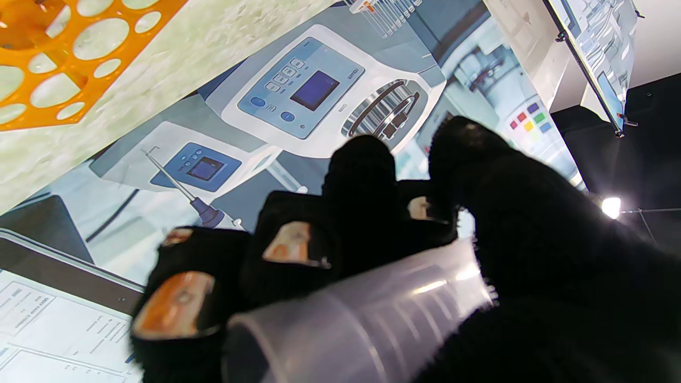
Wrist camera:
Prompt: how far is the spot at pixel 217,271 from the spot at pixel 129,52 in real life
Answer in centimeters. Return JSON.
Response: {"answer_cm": 16.7}

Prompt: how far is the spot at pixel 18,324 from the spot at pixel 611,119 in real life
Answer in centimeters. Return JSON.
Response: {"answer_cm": 209.7}

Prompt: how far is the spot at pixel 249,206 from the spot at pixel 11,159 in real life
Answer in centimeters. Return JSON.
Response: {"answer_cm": 35.1}

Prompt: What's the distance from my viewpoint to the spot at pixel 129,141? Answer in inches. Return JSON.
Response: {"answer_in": 20.0}

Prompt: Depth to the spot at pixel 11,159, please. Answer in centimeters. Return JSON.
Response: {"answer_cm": 25.9}

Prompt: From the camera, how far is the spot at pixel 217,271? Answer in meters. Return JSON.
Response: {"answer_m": 0.073}

